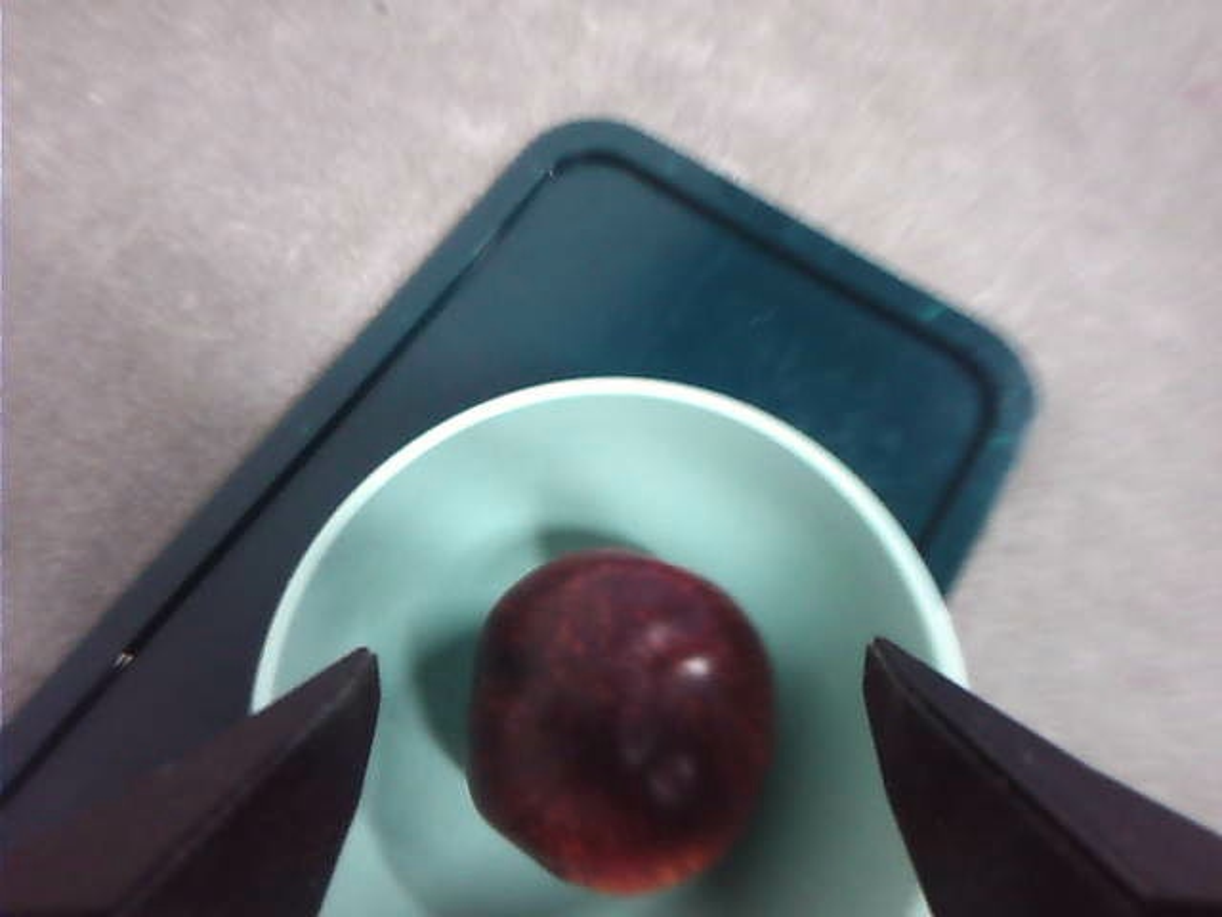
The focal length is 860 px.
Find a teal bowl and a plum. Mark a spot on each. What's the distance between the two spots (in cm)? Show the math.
Teal bowl: pixel (802, 537), depth ≈ 18.7 cm
Plum: pixel (625, 719), depth ≈ 14.6 cm
Difference across the image ≈ 4.7 cm
Depth difference = 18.7 − 14.6 = 4.1 cm
Distance = √(difference across the image² + depth difference²) = √(4.7² + 4.1²) = 6.2 cm
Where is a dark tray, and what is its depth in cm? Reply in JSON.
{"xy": [669, 268], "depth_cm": 24.9}
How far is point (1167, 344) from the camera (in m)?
0.25
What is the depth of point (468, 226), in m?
0.25
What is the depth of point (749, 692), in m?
0.16
